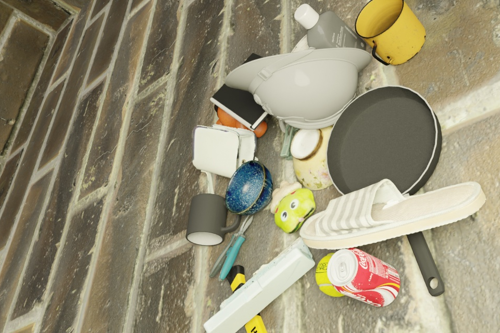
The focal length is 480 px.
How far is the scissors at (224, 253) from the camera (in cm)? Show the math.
Edge pixels: (252, 215), (209, 276)
True size across the line of sight ~ 14.8 cm
Apparent size = sqrt((252 - 209)**2 + (276 - 215)**2) = 75 px
Distance from the camera = focal length * true size / apparent size = 480 * 14.8 / 75 = 94.7 cm
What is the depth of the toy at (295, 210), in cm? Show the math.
Edge pixels: (286, 181), (286, 233)
True size across the line of sight ~ 9.7 cm
Apparent size = 233 - 181 = 52 px
Distance from the camera = focal length * true size / apparent size = 480 * 9.7 / 52 = 89.5 cm
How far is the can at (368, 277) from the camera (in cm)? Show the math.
Edge pixels: (328, 260), (397, 295)
True size across the line of sight ~ 10.9 cm
Apparent size = sqrt((397 - 328)**2 + (295 - 260)**2) = 77 px
Distance from the camera = focal length * true size / apparent size = 480 * 10.9 / 77 = 67.9 cm
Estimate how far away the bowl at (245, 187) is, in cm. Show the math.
Edge pixels: (249, 160), (249, 215)
True size across the line of sight ~ 11.0 cm
Apparent size = 215 - 160 = 55 px
Distance from the camera = focal length * true size / apparent size = 480 * 11.0 / 55 = 96.0 cm
